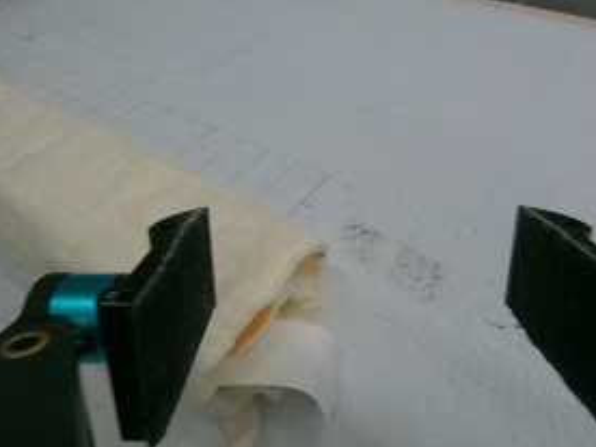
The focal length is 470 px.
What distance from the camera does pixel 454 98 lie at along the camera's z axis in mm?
287

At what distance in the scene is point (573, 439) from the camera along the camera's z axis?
0.469 ft

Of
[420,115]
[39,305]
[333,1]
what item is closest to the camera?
[39,305]

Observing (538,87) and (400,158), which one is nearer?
(400,158)

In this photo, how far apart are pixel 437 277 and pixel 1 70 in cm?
33.0

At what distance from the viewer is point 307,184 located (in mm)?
234

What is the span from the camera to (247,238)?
17.4 cm

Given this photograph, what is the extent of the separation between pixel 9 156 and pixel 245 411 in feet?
0.522

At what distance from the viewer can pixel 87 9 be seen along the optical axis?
41.1 centimetres

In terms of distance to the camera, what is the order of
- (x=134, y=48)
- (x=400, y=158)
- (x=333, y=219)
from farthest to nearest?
(x=134, y=48) > (x=400, y=158) > (x=333, y=219)

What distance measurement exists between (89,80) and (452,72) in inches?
9.61

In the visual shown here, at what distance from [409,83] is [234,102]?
113mm

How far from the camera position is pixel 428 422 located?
0.149 metres

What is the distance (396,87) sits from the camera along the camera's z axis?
297 millimetres

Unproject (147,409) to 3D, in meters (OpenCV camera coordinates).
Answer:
(-0.022, 0.028, 0.071)

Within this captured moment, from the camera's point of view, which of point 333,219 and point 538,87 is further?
point 538,87

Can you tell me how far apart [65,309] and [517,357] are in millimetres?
148

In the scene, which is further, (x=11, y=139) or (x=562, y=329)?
(x=11, y=139)

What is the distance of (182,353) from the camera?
8.5 centimetres

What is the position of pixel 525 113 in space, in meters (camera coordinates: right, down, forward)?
(0.135, -0.065, 0.272)

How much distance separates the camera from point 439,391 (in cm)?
15.6

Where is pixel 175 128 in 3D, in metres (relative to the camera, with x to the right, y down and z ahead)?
(-0.070, -0.055, 0.274)
